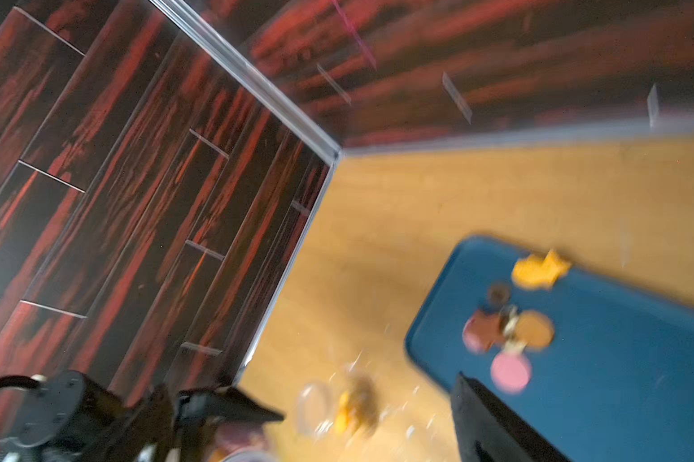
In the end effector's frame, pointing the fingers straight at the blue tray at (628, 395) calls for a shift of 12.9 inches to the right and 7.7 inches down.
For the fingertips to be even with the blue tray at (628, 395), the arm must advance 5.7 inches.
